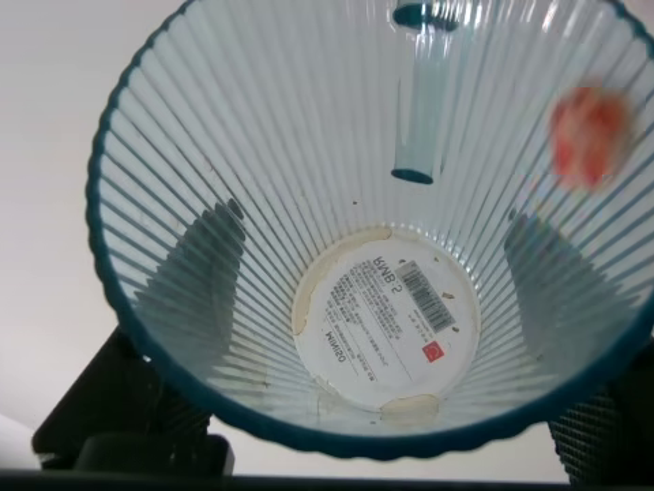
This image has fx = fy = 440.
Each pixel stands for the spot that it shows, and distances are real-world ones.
1. Point (6, 49) to point (66, 79), how far?
55 millimeters
2. How far does the camera sit from point (37, 169)?
347 millimeters
3. Depth of point (66, 79) from the viewer?
332 millimeters
